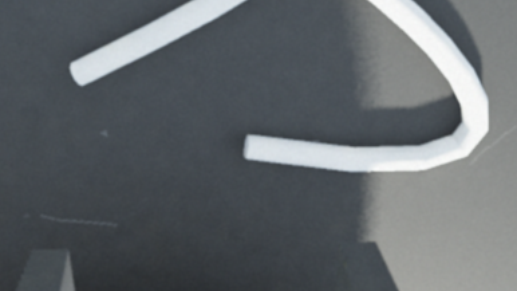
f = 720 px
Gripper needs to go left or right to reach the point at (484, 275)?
Right
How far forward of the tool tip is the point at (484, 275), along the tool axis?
~0.097 m
